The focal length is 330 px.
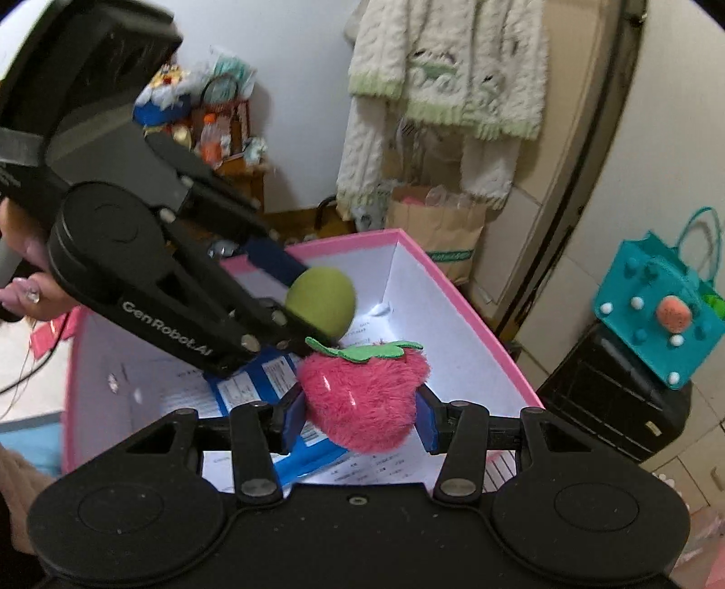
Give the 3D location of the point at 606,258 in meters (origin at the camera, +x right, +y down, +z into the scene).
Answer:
(0.659, -0.152, 0.700)

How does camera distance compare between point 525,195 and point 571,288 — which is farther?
point 525,195

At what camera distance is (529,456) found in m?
0.067

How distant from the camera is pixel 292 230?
5.016 feet

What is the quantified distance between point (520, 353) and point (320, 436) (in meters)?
1.033

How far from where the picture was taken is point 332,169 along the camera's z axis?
56.74 inches

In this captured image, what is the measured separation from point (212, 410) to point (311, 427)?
0.310 feet

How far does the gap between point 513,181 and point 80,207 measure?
1204 mm

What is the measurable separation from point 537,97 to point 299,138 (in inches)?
37.60

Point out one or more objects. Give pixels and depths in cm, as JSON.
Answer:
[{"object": "pink plush strawberry", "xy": [362, 394], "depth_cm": 13.3}]

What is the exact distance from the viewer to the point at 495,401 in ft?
0.741

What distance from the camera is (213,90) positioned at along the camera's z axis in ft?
2.912

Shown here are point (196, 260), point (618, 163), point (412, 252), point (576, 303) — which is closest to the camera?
point (196, 260)

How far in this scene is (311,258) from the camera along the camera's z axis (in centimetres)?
28.0

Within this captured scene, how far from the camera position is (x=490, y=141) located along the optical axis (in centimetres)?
88.9

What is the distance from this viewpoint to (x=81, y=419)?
0.156m

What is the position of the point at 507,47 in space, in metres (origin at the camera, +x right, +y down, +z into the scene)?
(0.405, -0.720, 0.621)

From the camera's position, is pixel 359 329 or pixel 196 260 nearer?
pixel 196 260
